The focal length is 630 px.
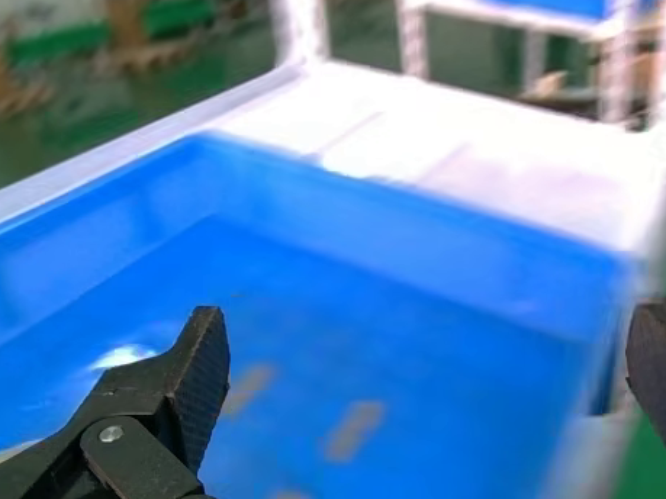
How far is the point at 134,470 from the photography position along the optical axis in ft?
0.324

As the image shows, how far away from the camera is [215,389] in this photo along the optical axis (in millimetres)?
144

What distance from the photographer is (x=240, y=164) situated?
0.513 metres

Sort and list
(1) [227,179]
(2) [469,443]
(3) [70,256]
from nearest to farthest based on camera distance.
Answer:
1. (2) [469,443]
2. (3) [70,256]
3. (1) [227,179]

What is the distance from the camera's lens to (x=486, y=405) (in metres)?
0.351

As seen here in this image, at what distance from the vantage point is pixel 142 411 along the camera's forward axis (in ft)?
0.379

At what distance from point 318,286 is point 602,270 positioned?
193 mm

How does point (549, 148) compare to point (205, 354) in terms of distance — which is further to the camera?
point (549, 148)

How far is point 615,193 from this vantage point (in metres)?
0.526

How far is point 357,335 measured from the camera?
1.337ft

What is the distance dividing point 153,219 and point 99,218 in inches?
1.81

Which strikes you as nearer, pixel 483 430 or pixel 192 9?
pixel 483 430

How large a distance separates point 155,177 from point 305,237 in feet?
0.399

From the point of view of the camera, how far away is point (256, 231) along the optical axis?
520 millimetres

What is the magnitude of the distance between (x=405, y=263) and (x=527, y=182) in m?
0.178

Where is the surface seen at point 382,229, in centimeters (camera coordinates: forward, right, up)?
(45.5, 3.6, 1.4)

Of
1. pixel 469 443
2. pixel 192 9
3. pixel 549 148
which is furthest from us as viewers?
pixel 192 9

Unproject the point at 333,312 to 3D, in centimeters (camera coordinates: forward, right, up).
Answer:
(43.0, 0.1, -4.3)

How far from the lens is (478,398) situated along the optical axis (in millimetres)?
356

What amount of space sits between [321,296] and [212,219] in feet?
0.471

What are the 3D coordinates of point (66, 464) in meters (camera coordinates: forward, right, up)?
(0.106, -0.044, -0.036)

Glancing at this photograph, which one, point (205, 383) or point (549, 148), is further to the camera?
point (549, 148)

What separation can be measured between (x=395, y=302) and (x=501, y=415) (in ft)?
0.389
